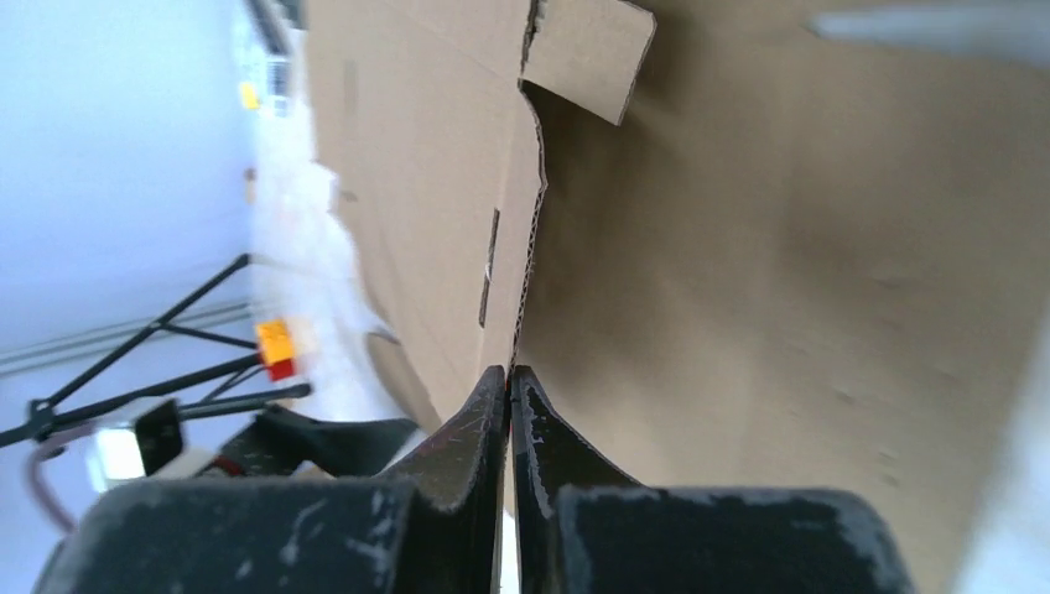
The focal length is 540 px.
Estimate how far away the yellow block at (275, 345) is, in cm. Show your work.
Actual span ≈ 5.7 cm
Edges: (268, 322), (281, 361)
Apparent span = √((281 - 268)² + (361 - 322)²) = 41 px
Depth = focal length × actual span / apparent span = 540 × 5.7 / 41 = 75.1 cm
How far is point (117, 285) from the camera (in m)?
0.76
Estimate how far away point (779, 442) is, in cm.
15.4
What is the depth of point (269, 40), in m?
0.43
